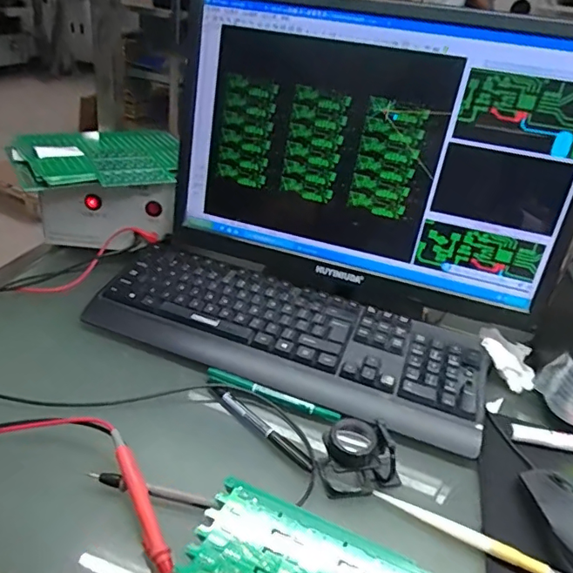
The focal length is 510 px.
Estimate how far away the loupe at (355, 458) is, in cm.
43.6
